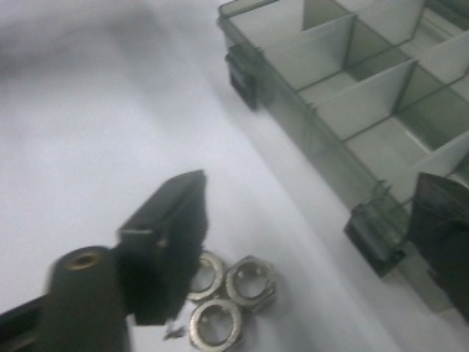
(1) Does the small metal nut at x=252, y=299 measure over 33 millimeters across?
A. Yes
B. No
Solution: B. No
(2) How should the steel nut at x=217, y=308 be displaced, using the camera's left/right, up/down and forward/back directions, so that it sits where the small metal nut at x=252, y=299 is? Measure in mm.
Solution: Right: 14 millimeters; up: 3 millimeters; forward: 3 millimeters
